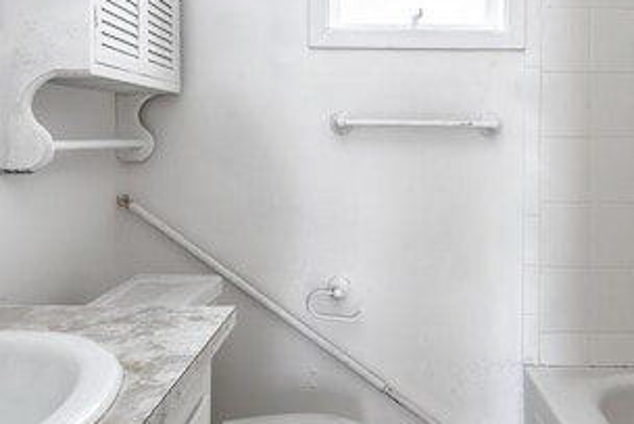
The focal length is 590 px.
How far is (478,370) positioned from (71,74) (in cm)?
138

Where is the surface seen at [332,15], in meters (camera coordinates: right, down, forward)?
(0.05, -0.60, 1.75)

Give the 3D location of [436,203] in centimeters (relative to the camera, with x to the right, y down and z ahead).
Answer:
(37, -3, 176)

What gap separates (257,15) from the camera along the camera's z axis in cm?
173

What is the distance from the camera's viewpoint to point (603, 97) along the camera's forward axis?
166cm

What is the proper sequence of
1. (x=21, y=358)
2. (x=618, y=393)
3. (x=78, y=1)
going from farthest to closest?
1. (x=618, y=393)
2. (x=78, y=1)
3. (x=21, y=358)

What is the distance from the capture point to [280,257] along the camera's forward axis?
1.82 meters

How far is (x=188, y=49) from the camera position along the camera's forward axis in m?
1.77

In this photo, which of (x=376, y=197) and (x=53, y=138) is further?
(x=376, y=197)

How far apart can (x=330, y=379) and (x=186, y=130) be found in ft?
2.82

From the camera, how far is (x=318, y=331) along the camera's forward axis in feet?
6.02

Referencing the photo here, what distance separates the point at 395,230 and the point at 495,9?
75 centimetres

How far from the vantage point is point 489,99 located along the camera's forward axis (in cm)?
170

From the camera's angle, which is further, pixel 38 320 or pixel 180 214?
pixel 180 214

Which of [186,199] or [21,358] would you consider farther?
[186,199]

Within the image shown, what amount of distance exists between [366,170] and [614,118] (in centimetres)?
76

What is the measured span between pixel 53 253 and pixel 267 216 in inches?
22.6

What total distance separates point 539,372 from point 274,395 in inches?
31.0

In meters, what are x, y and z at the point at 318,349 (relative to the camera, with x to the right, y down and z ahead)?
(0.01, 0.40, 1.85)

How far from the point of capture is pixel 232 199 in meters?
1.81

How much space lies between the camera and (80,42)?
119 centimetres

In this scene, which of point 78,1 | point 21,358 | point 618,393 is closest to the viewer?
point 21,358

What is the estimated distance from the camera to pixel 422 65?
171cm
